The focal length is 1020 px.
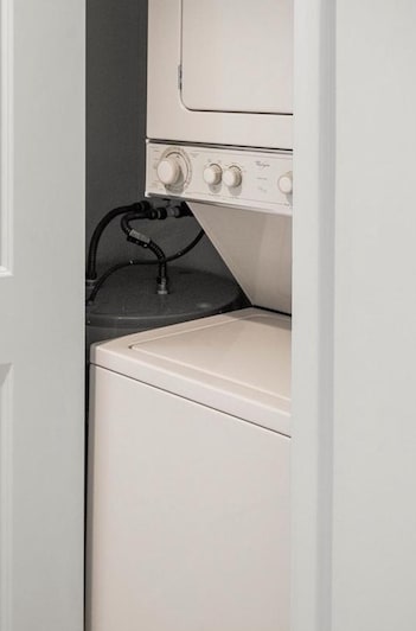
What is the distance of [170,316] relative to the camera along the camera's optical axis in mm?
2407

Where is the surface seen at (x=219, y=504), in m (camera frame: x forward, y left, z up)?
(1.98, -0.02, -0.36)

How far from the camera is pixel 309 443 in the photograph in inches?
64.9

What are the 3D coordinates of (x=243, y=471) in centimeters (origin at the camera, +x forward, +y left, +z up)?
(192, -6, -29)

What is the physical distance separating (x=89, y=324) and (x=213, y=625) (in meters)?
0.72

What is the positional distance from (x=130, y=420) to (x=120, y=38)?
1300mm

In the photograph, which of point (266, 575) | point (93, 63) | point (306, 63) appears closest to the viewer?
point (306, 63)

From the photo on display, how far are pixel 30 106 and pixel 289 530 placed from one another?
97cm

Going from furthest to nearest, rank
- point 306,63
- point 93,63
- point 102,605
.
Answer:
1. point 93,63
2. point 102,605
3. point 306,63

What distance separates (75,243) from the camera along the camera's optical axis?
85.2 inches

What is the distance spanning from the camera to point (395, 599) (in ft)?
5.13

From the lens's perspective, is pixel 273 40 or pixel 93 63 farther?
pixel 93 63

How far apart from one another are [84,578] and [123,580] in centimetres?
16

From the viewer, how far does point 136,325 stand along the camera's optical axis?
7.73 ft

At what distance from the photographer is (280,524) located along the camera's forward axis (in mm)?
1856

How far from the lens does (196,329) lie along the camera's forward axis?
2388 mm

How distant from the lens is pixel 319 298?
160 centimetres

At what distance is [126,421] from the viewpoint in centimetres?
219

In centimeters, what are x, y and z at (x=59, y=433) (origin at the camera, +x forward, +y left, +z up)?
(222, 32, -25)

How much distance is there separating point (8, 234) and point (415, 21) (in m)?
0.98

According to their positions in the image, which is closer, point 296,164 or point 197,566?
point 296,164

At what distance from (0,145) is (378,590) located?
3.61 ft
